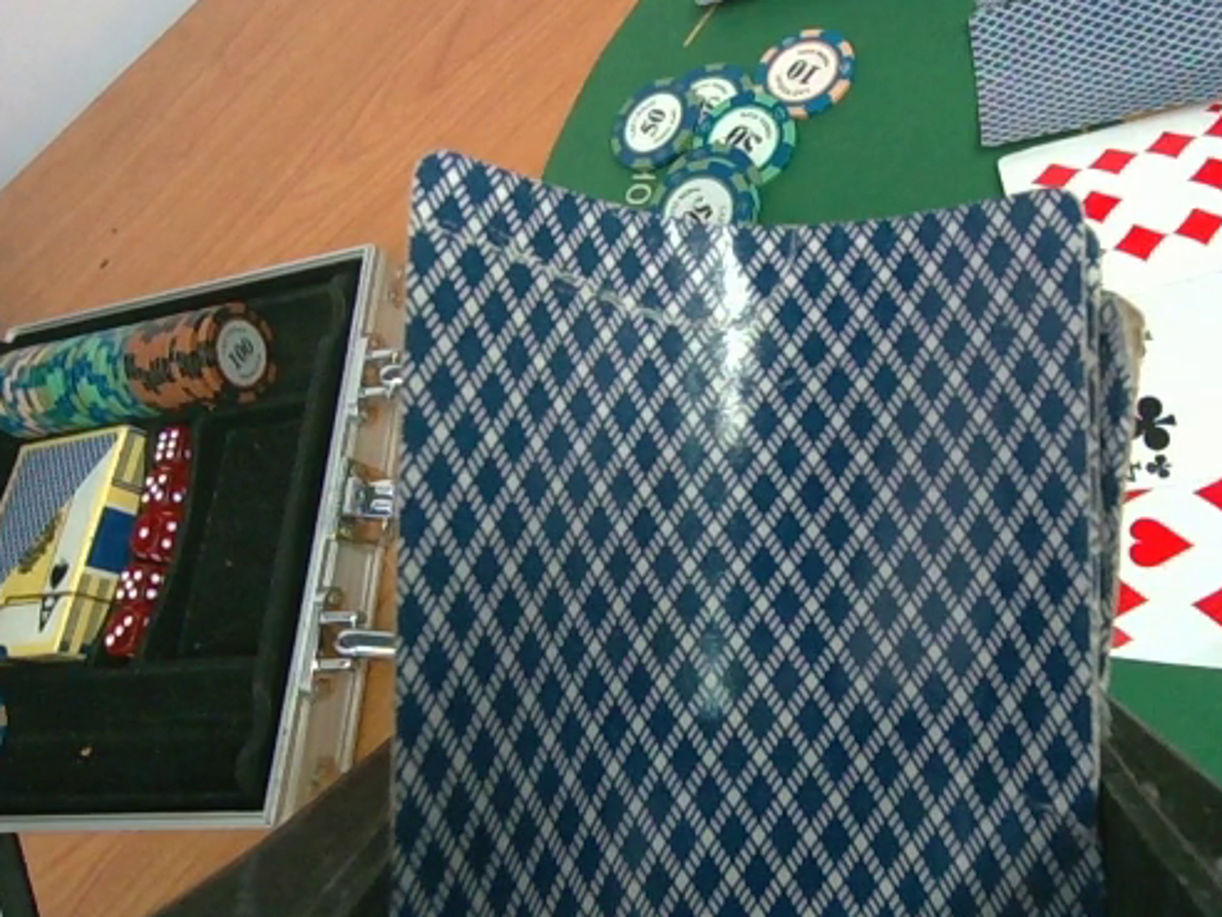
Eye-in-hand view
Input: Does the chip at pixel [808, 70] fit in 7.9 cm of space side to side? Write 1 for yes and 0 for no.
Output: 1
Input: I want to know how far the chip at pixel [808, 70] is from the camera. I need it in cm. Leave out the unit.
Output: 36.6
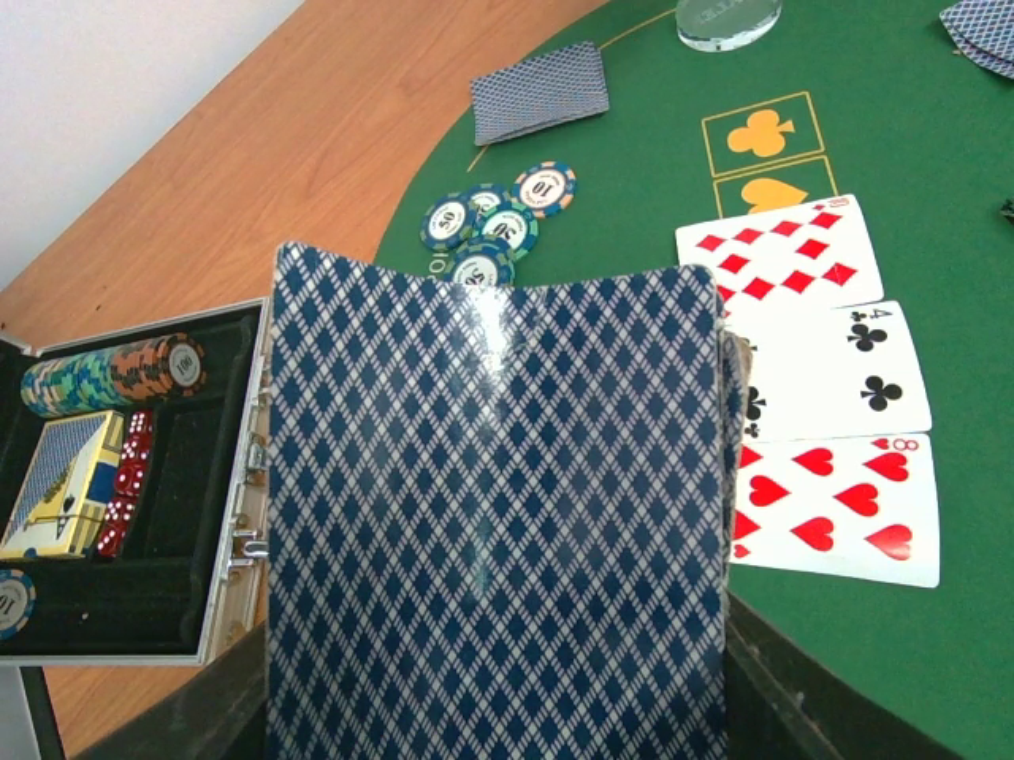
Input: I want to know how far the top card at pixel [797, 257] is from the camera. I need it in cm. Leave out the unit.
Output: 29.3
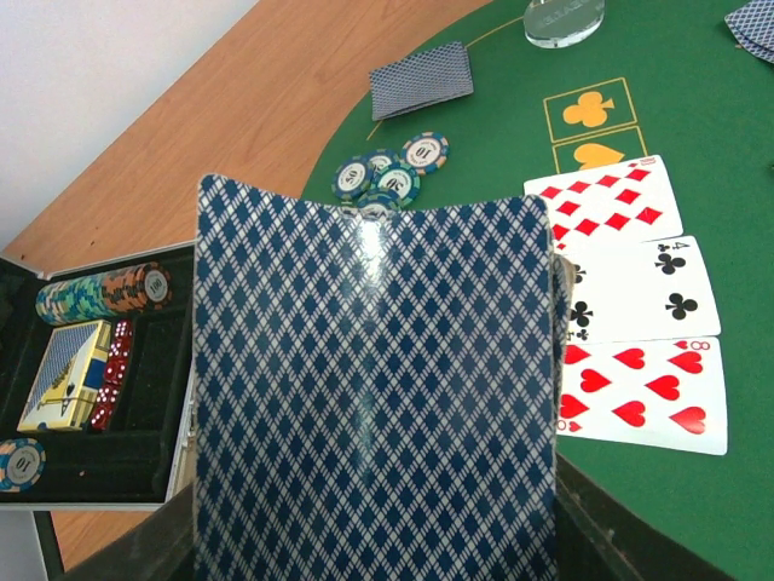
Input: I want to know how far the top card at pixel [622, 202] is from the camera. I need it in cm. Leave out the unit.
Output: 29.3
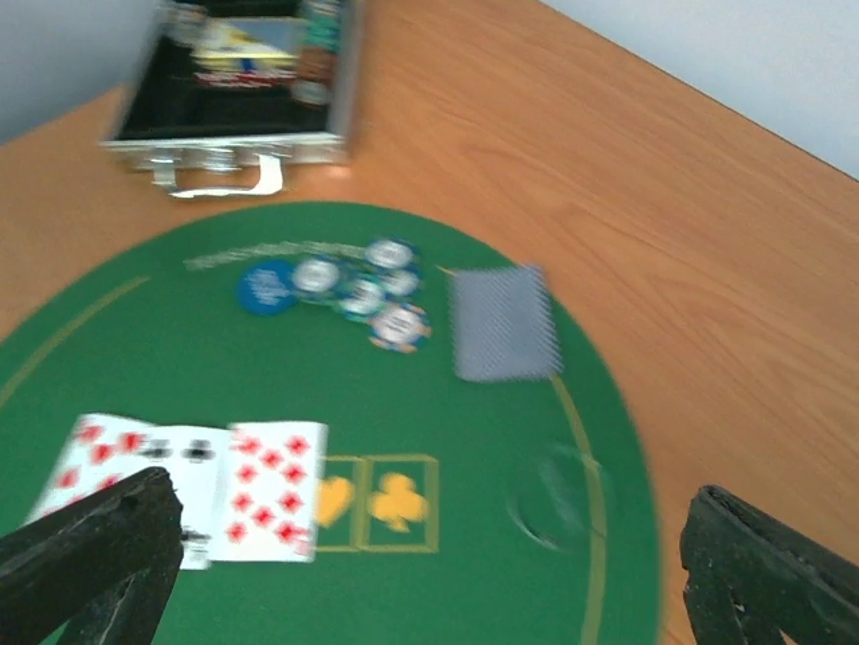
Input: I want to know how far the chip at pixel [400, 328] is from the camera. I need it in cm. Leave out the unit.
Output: 37.8
